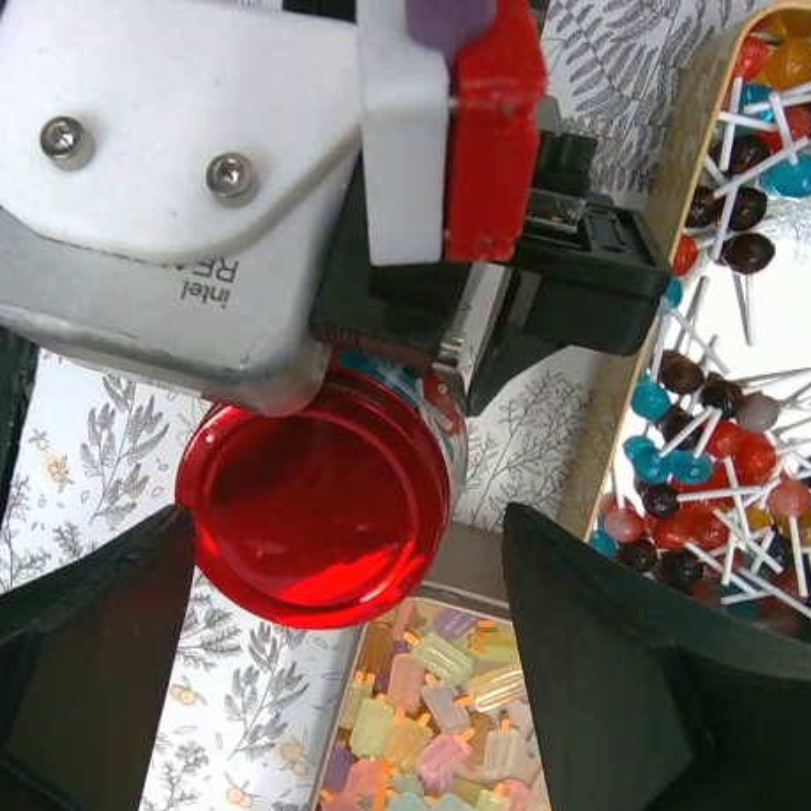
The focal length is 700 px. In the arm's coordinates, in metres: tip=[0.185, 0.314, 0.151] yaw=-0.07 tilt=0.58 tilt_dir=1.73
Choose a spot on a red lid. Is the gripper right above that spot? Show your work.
Red lid: at (320, 504)
Spot straight below the gripper: (352, 508)
Gap right in the image ≈ -0.007 m
Gap up in the image ≈ 0.001 m
Image right, in the arm's axes = (cos(yaw), sin(yaw)) = (cos(-0.07), sin(-0.07)) = (0.998, -0.070)
Image up, in the arm's axes = (-sin(yaw), cos(yaw)) = (0.070, 0.998)
Move = gap right · image right + gap up · image up = -0.007 · (0.998, -0.070) + 0.001 · (0.070, 0.998) = (-0.007, 0.001) m
New position = tip + move = (0.185, 0.314) + (-0.007, 0.001) = (0.178, 0.315) m
Length of the move = √((-0.007)² + 0.001²) = 0.007 m
Lined up (within 0.02 m)? 0.007 < 0.02, so yes
